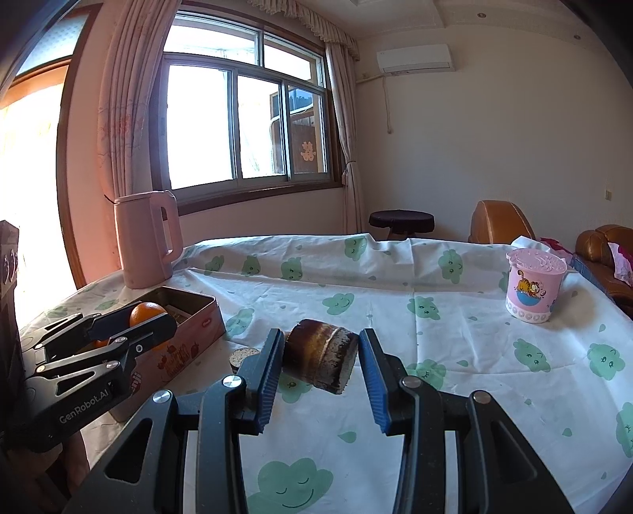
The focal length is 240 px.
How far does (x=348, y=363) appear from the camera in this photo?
10.8 centimetres

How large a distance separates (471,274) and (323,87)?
8.144 ft

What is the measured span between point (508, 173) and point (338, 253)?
227.0 centimetres

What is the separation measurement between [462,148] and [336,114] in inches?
51.19

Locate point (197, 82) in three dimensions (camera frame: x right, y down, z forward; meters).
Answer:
(-0.790, -1.231, 1.062)

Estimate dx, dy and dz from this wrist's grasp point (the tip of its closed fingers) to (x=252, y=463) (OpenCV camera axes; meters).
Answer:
(-0.050, 0.104, 0.003)

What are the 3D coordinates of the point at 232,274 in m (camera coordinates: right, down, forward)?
(-0.179, 0.004, 0.476)

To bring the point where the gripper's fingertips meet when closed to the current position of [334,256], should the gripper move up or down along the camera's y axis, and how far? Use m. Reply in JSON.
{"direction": "up", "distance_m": 0.066}

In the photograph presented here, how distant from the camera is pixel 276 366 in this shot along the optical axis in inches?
3.87

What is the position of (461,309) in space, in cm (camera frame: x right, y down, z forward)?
(20.4, 5.4, 30.3)

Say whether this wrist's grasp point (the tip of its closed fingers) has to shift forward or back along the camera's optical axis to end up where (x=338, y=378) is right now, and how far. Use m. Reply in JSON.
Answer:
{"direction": "back", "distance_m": 0.027}

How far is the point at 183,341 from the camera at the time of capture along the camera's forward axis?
23.4cm

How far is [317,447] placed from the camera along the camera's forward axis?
14.7 cm

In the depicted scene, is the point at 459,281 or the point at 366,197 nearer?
the point at 459,281

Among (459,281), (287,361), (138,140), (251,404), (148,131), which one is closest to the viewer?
(251,404)

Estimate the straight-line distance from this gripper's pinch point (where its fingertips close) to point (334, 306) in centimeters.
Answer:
22.3

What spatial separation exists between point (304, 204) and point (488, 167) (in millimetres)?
1789

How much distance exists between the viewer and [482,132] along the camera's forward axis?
63.65 inches

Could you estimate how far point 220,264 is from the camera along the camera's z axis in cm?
50.2

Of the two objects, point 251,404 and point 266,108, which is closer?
point 251,404

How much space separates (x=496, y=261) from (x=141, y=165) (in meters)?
1.40

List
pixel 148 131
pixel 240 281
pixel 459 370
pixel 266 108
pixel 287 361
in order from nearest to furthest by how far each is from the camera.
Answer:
pixel 287 361 → pixel 459 370 → pixel 240 281 → pixel 148 131 → pixel 266 108

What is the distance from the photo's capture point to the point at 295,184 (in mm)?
1893

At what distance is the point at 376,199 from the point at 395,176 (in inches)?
13.59

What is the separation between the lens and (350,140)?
211.9 centimetres

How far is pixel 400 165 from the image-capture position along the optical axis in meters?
2.23

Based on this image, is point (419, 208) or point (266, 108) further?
point (419, 208)
